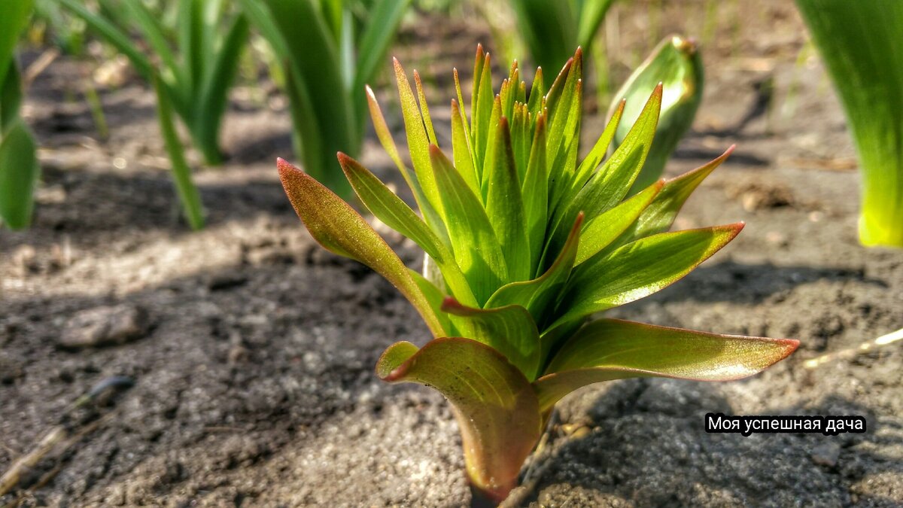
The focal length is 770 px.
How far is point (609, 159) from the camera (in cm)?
16.8
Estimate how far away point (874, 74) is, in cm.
25.2
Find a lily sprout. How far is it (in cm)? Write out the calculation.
Position in the image: (527, 257)
Edge pixels: (369, 98), (730, 380)
Apparent span = √((730 − 369)² + (380 − 98)²) = 458 px
True span ≈ 9.9 cm
Depth = focal length × true span ÷ apparent span = 770 × 9.9 ÷ 458 = 16.6 cm
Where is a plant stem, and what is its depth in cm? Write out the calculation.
Position in the image: (179, 161)
Edge pixels: (155, 76), (197, 229)
Apparent span = √((197 − 155)² + (229 − 76)²) = 159 px
True span ≈ 6.6 cm
Depth = focal length × true span ÷ apparent span = 770 × 6.6 ÷ 159 = 32.0 cm
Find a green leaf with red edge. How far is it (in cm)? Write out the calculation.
Position in the image: (653, 357)
Edge pixels: (550, 364), (798, 345)
Apparent span = √((798 − 550)² + (364 − 345)²) = 249 px
True span ≈ 5.3 cm
Depth = focal length × true span ÷ apparent span = 770 × 5.3 ÷ 249 = 16.4 cm
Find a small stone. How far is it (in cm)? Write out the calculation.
Position in the image: (104, 327)
Edge pixels: (59, 336), (147, 318)
Apparent span = √((147 − 59)² + (336 − 318)²) = 90 px
True span ≈ 3.0 cm
Depth = focal length × true span ÷ apparent span = 770 × 3.0 ÷ 90 = 25.7 cm
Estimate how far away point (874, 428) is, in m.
0.207
